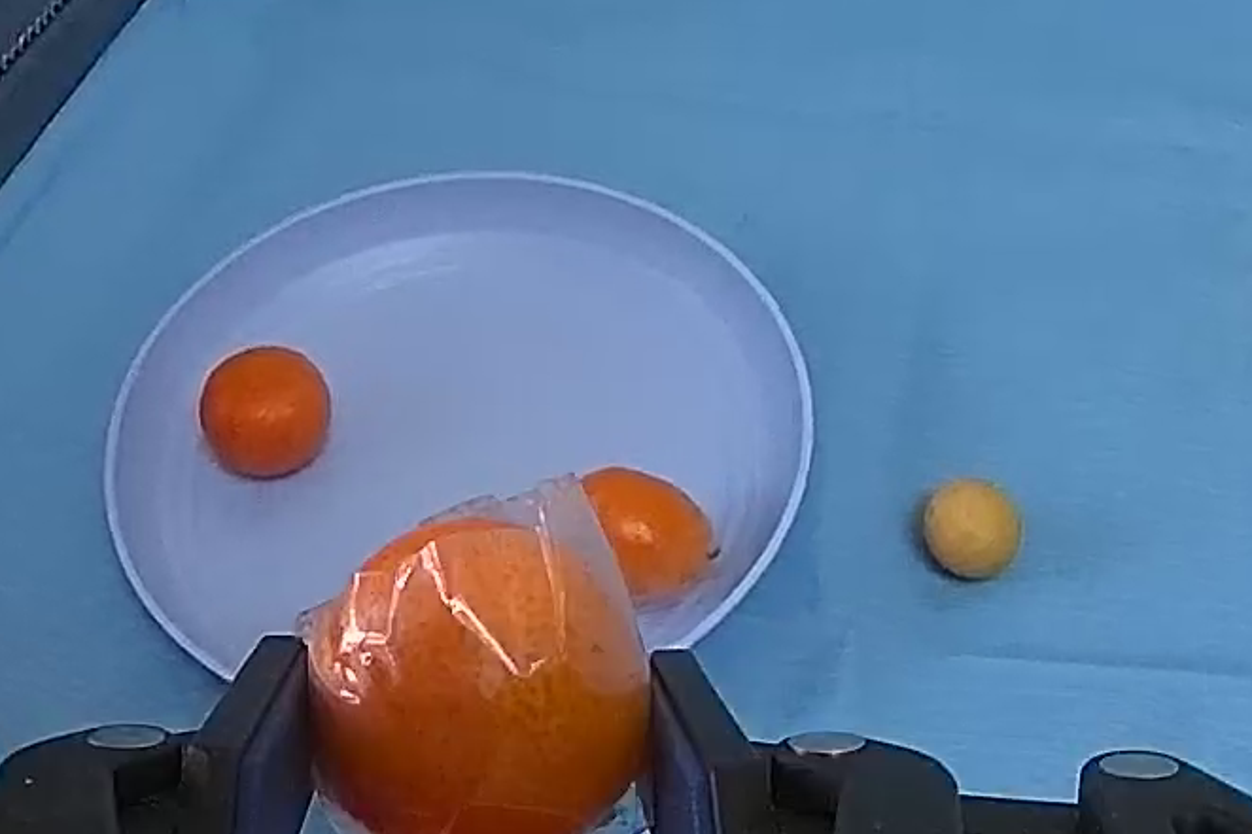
In a horizontally flipped copy of this image, which side of the pale yellow round fruit at <971, 528> would the bare tangerine at <267, 409> be on, right or left?
=> Right.
Suppose the pale yellow round fruit at <971, 528> was accidentally set down in the plastic-wrapped orange at <479, 693>'s spot. To return it, should it go left or right in this view?
=> Right.
As the camera sees it, on which side, right or left, is the bare tangerine at <267, 409> free to be touched without a sideways swipe also catching the plastic-wrapped orange at <479, 693>?
=> Left.
